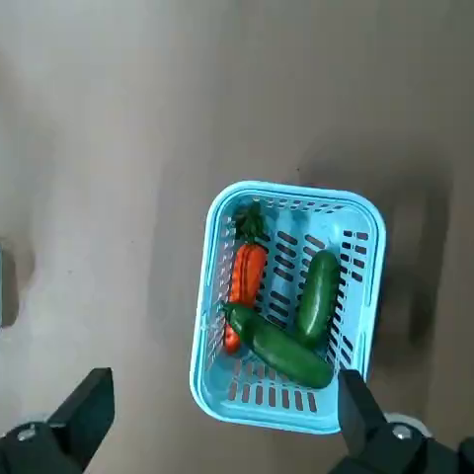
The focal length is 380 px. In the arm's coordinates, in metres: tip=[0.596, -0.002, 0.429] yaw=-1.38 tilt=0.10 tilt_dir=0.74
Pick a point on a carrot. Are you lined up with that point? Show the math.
Carrot: at (246, 276)
Where the gripper would land: (259, 269)
Offset right in the image ≈ -0.017 m
Offset up in the image ≈ -0.010 m
Image right, in the arm's axes = (cos(yaw), sin(yaw)) = (cos(-1.38), sin(-1.38)) = (0.190, -0.982)
Image up, in the arm's axes = (-sin(yaw), cos(yaw)) = (0.982, 0.190)
Move = offset right × image right + offset up × image up = -0.017 × (0.190, -0.982) + (-0.010) × (0.982, 0.190) = (-0.013, 0.015) m
Goal = tip + move = (0.596, -0.002) + (-0.013, 0.015) = (0.583, 0.013) m
Length of the move = √((-0.013)² + 0.015²) = 0.01985 m
Lined up (within 0.02 m)? 0.01985 < 0.02, so yes
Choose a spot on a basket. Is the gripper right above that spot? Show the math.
Basket: at (292, 193)
Where the gripper would land: (259, 269)
Offset right in the image ≈ 0.042 m
Offset up in the image ≈ 0.096 m
Image right, in the arm's axes = (cos(yaw), sin(yaw)) = (cos(-1.38), sin(-1.38)) = (0.190, -0.982)
Image up, in the arm's axes = (-sin(yaw), cos(yaw)) = (0.982, 0.190)
Move = offset right × image right + offset up × image up = 0.042 × (0.190, -0.982) + 0.096 × (0.982, 0.190) = (0.102, -0.023) m
Goal = tip + move = (0.596, -0.002) + (0.102, -0.023) = (0.698, -0.025) m
Length of the move = √(0.102² + (-0.023)²) = 0.105 m
Lined up (within 0.02 m)? 0.105 ≥ 0.02, so no
